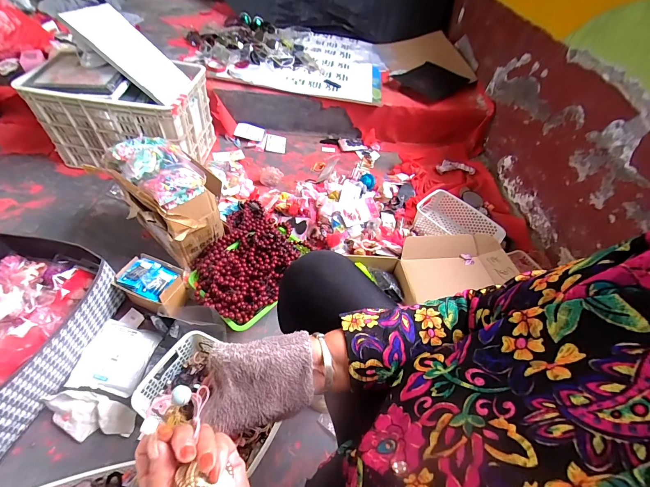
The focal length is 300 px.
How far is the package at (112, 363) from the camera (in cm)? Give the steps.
Opposite edges: (112, 319), (78, 388)
Real span ≈ 18.8 cm
Span in pixels = sqrt((112 - 78)^2 + (388 - 319)^2) = 77 px
Depth = focal length * real span / span in pixels = 300 * 18.8 / 77 = 73.2 cm
